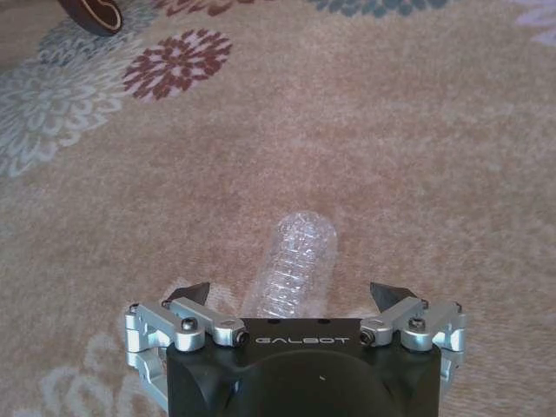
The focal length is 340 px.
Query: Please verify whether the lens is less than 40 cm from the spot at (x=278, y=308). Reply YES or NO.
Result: YES
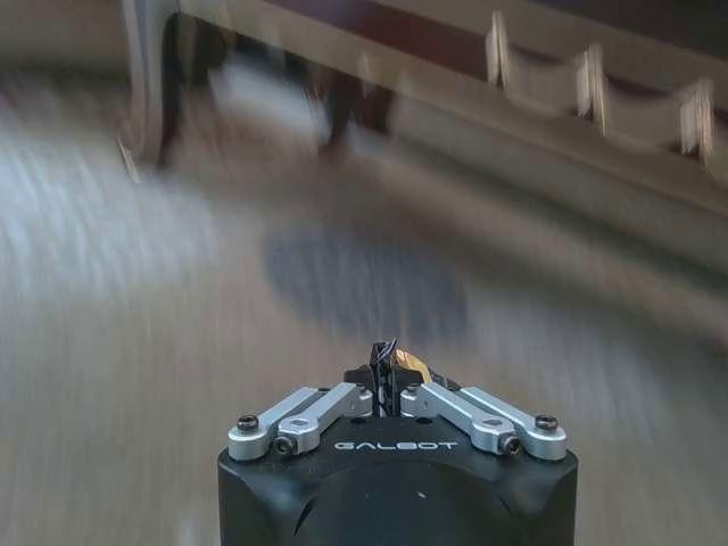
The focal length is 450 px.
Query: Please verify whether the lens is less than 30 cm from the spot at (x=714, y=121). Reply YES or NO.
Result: NO
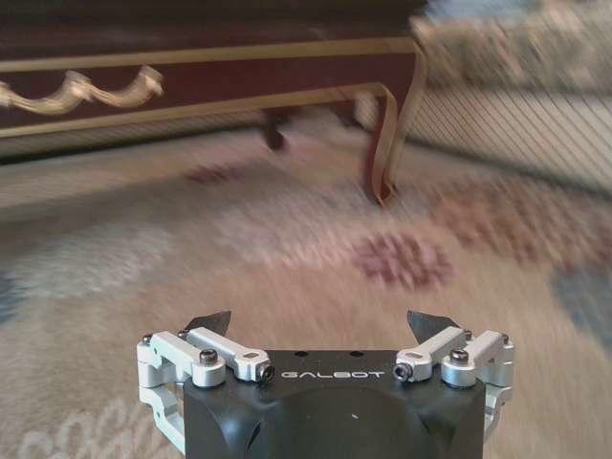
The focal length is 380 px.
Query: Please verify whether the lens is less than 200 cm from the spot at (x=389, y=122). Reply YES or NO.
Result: YES
